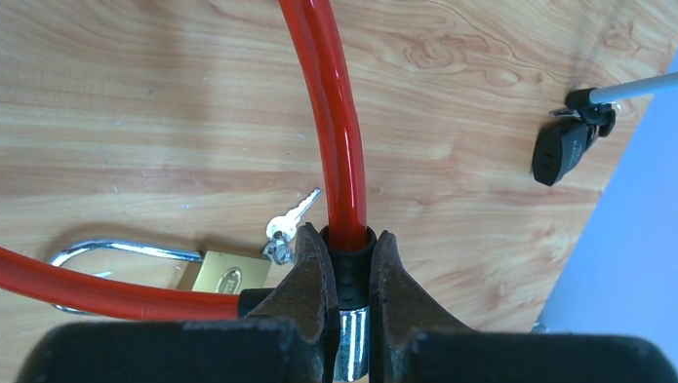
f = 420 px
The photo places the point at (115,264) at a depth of 226 millimeters.
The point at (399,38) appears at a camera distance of 259 millimeters.
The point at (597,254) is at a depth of 610 millimeters.
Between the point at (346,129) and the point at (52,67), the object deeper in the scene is the point at (52,67).
